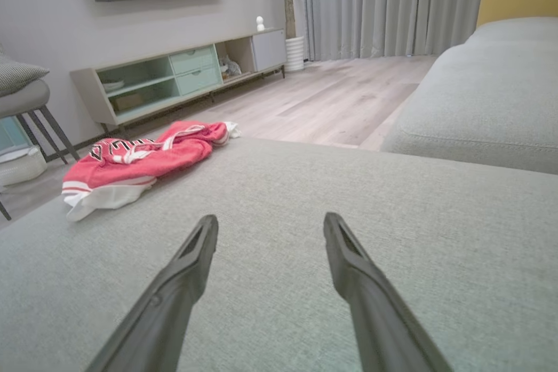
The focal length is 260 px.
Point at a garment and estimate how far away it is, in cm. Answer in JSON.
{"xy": [123, 165], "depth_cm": 34.7}
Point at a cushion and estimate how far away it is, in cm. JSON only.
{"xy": [481, 235], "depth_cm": 19.8}
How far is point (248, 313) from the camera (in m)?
0.181
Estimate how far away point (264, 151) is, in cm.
42.5
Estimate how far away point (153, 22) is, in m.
2.079
